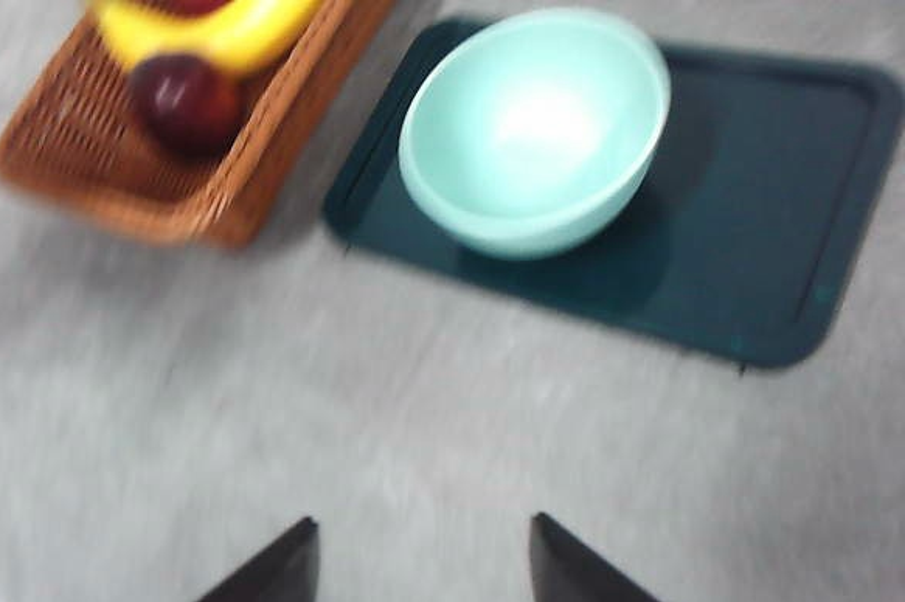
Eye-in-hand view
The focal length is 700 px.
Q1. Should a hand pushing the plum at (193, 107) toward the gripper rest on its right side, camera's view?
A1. no

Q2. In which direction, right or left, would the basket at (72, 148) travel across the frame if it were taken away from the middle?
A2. left

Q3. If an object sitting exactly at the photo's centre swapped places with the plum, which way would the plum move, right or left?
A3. right

